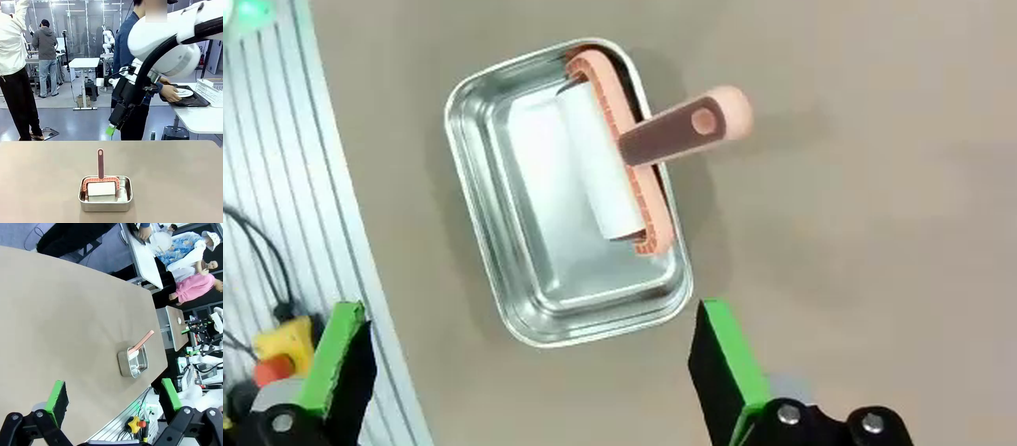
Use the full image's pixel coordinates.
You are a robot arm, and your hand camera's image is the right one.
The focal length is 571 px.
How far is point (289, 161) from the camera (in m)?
0.632
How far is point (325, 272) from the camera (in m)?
0.629
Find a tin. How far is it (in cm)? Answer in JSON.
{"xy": [565, 200], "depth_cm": 40.7}
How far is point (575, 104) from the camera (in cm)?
35.5
